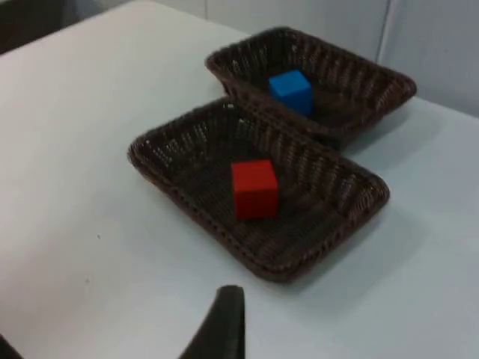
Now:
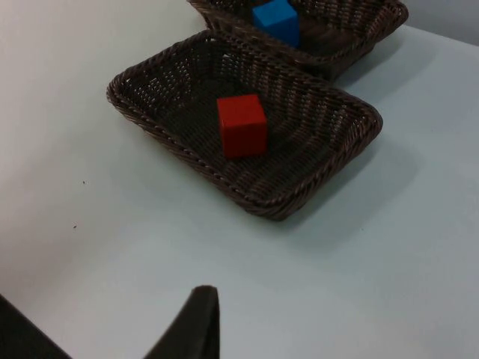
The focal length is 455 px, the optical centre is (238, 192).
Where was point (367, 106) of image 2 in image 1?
[374, 177]
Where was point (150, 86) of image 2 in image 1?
[168, 146]
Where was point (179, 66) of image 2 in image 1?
[197, 128]
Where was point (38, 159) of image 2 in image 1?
[58, 213]
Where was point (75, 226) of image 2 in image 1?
[86, 280]
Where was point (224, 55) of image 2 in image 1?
[240, 120]
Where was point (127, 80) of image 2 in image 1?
[147, 141]
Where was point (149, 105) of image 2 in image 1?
[166, 164]
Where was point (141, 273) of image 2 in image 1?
[149, 332]
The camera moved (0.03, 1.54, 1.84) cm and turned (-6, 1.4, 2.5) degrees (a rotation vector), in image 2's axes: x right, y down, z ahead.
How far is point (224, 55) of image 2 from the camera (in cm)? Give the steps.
Same point in image 1: (240, 120)
Lens distortion: small
Corrected for the turn = (240, 120) rotated by (6, -1.4, -2.5) degrees = (225, 70)
Shift in y = 70 - 55 = 15 px
Pixels from centre = 70 - 192 = -122 px
Depth = (focal length · move down - pixels from centre · move ahead) / shift = (455 · 1.54 - (-122) · 1.84) / 15 = (700.7 - (-224.48)) / 15 = 925.18 / 15 = 61.7 cm
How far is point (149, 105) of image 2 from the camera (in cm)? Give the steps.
Same point in image 1: (166, 164)
Lens distortion: small
Corrected for the turn = (166, 164) rotated by (6, -1.4, -2.5) degrees = (151, 119)
Shift in y = 119 - 105 = 14 px
Pixels from centre = 119 - 192 = -73 px
Depth = (focal length · move down - pixels from centre · move ahead) / shift = (455 · 1.54 - (-73) · 1.84) / 14 = (700.7 - (-134.32)) / 14 = 835.02 / 14 = 59.6 cm
